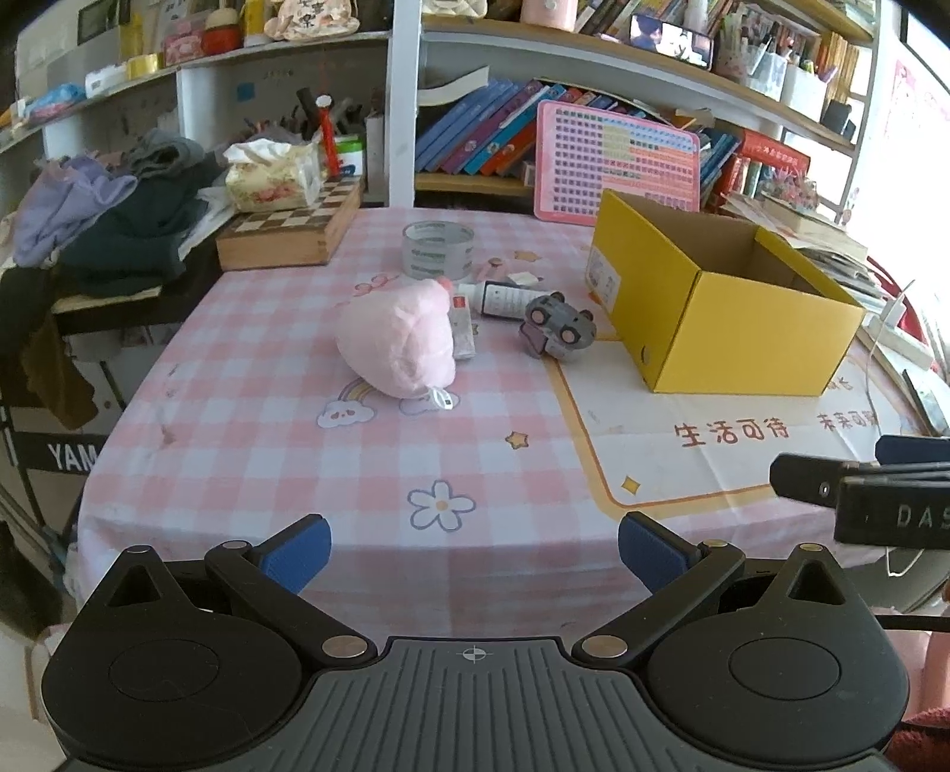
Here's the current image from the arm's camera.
Operator: What's the range from the camera to the table seen at 267,415 in cm?
Robot: About 30.0 cm.
Operator: Would you mind estimating how wide the grey toy car seen at 558,325 is in cm?
Robot: About 6.0 cm.
Operator: Guess how far the grey toy car seen at 558,325 is from the lens. I need it in cm.
Robot: 35.0 cm or so.
Operator: Depth of the small bottle seen at 496,296 from the viewer in cm?
Robot: It's roughly 40.2 cm from the lens.
